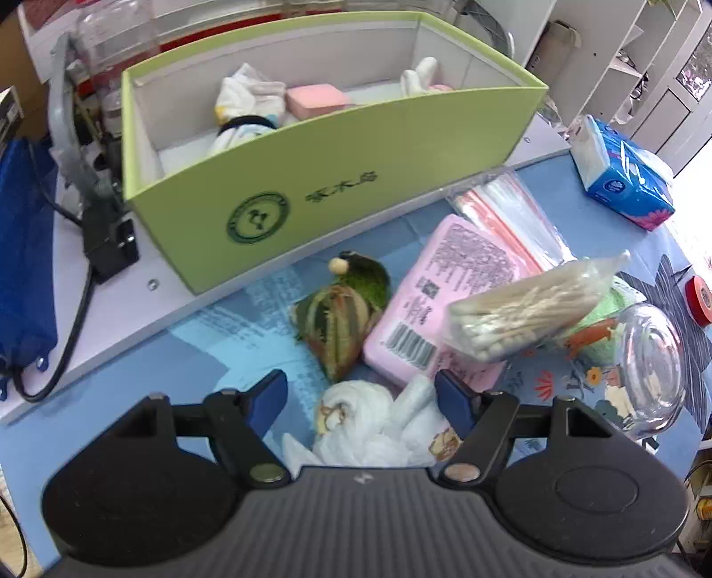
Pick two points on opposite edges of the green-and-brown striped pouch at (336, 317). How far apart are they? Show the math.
True span ≈ 6.5 cm
Endpoints: (310, 350), (382, 264)
Apparent span = √((382 − 310)² + (350 − 264)²) = 112 px
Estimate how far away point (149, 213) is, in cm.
11.2
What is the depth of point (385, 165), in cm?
18.3
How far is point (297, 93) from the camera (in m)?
0.24
